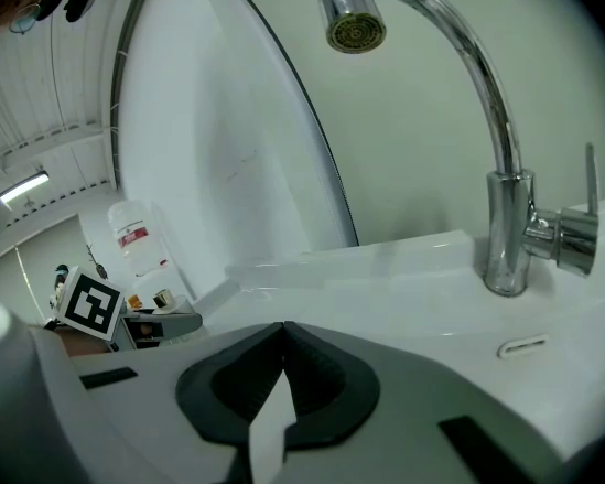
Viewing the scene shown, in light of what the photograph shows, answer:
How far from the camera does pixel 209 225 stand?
443 millimetres

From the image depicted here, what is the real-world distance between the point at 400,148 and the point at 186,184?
0.576 m

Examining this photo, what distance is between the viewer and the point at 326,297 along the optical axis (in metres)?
0.236

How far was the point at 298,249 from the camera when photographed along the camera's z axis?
0.293 meters

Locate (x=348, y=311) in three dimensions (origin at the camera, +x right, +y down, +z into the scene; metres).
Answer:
(0.059, 0.086, 0.198)

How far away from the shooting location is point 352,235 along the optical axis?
37.6cm

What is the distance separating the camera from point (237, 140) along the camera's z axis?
26.7cm

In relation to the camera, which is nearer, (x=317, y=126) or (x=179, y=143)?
(x=317, y=126)

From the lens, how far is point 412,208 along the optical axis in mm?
296

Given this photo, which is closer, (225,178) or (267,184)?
(267,184)

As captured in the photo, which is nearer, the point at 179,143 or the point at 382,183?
the point at 382,183

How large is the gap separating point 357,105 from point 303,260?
1.042ft

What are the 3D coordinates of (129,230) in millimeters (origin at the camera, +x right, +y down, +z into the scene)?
(-1025, -66, 690)

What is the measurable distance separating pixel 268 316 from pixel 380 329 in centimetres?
16.7

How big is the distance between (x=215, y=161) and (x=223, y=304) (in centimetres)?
32.8

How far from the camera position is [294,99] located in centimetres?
29.3

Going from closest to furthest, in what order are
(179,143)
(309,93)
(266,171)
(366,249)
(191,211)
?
(366,249), (266,171), (309,93), (179,143), (191,211)

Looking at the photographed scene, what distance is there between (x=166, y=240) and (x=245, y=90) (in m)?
1.048

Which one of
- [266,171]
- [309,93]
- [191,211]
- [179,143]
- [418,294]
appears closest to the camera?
[418,294]

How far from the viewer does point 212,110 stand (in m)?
0.268

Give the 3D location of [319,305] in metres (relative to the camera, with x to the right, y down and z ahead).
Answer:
(0.024, 0.091, 0.229)

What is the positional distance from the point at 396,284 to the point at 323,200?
19.7 centimetres

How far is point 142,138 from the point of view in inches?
22.48
